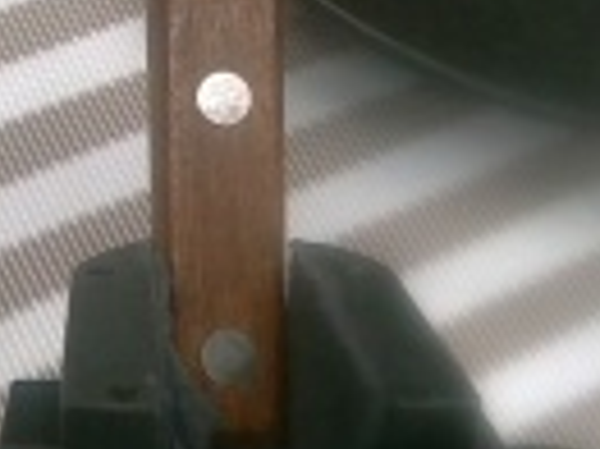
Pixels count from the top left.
lens-to-pixel <506, 52> distance: 18.7 centimeters
the handle at <208, 112> range from camera: 9.6 centimeters
pixel <144, 235> z-depth: 17.7 centimeters
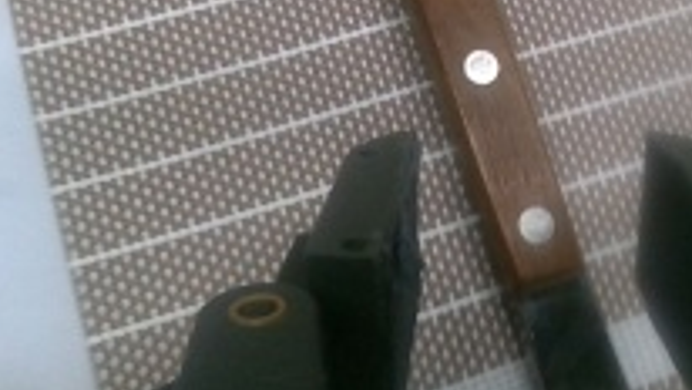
lens-to-pixel <99, 18> distance: 13.6 centimeters
pixel <532, 72> range from camera: 12.9 centimeters
pixel <283, 294> z-depth: 7.7 centimeters
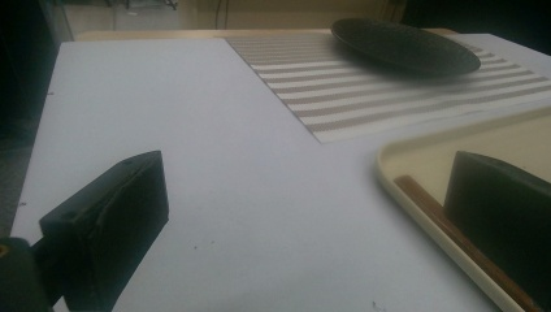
lens-to-knife handle at <432, 208> distance: 16.9 centimeters
pixel <485, 48> range from camera: 52.9 centimeters
pixel <274, 35> z-depth: 42.4 centimeters
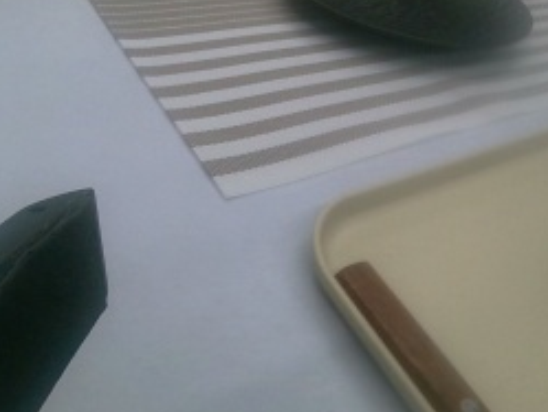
lens-to-brown handle at <421, 358> distance: 15.5 centimeters
pixel <412, 380> range from camera: 15.3 centimeters
pixel <478, 153> z-depth: 24.7 centimeters
